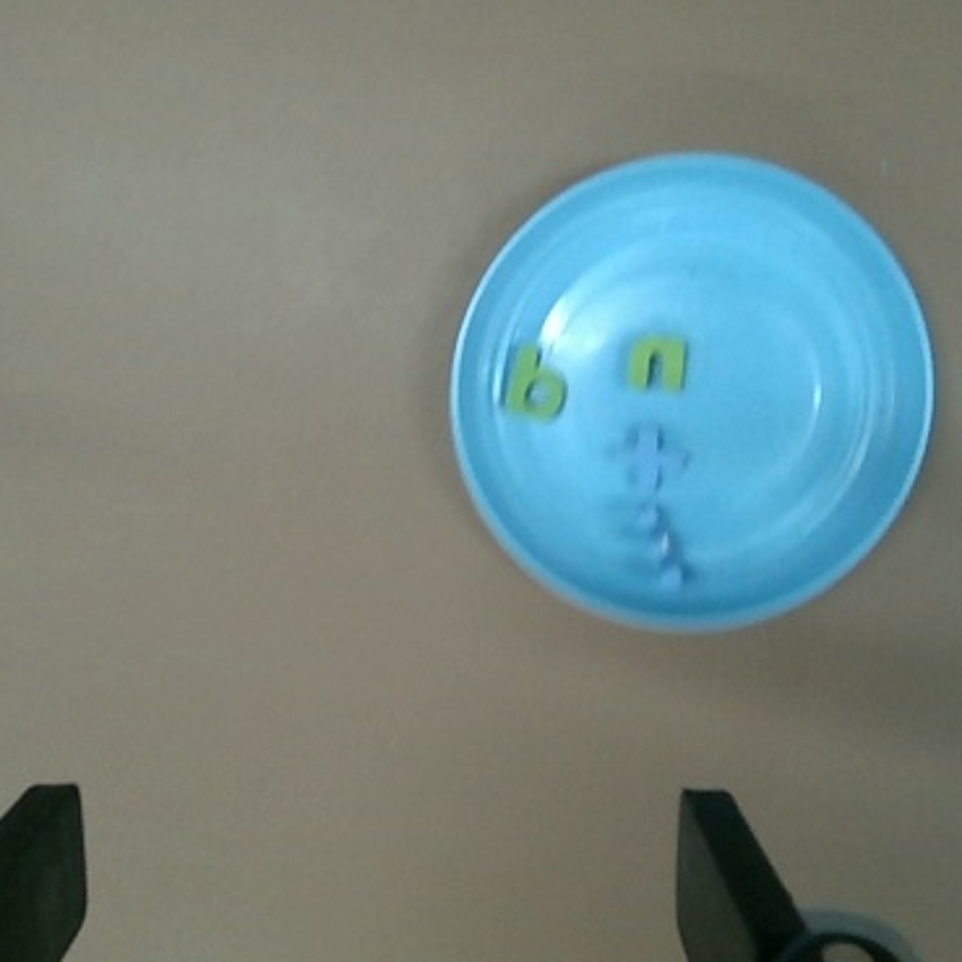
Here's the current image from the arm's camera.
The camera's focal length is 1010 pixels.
Measure the width of the blue plate from the image. 200 millimeters
